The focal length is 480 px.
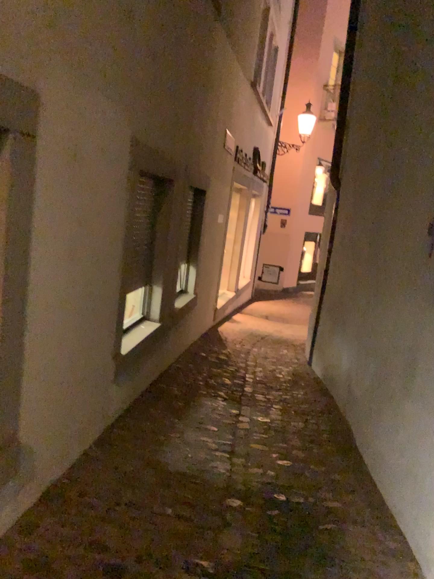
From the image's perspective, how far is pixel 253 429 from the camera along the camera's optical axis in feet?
10.9

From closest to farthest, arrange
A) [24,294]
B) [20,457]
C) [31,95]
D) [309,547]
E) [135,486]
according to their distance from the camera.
[31,95], [24,294], [20,457], [309,547], [135,486]

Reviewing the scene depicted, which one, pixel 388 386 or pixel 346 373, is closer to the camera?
pixel 388 386

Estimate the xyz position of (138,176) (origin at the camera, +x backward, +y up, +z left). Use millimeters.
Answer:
(-3264, 727, 533)

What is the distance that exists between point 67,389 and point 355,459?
1821mm

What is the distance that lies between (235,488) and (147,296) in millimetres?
1702

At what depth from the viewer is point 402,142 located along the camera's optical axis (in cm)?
322

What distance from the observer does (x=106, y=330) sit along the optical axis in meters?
2.79

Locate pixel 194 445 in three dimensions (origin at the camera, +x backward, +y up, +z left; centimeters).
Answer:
(-296, -100, 13)

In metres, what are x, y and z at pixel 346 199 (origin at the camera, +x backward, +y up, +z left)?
(-4.50, 0.79, -1.22)

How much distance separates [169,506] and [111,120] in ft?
6.24

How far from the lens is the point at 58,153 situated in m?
1.90

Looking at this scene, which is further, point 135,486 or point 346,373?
point 346,373

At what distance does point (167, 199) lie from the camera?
12.6 feet

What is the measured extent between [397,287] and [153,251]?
1.83m

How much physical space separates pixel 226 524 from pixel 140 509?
40cm

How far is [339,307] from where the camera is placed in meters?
4.56

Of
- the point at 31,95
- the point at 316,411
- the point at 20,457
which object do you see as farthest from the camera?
the point at 316,411

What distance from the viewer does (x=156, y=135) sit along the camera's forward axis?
3.18m

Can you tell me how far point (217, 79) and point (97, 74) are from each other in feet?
9.86

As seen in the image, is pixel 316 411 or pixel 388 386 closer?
pixel 388 386

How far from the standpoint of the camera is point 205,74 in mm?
4395

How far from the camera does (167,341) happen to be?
14.6 feet
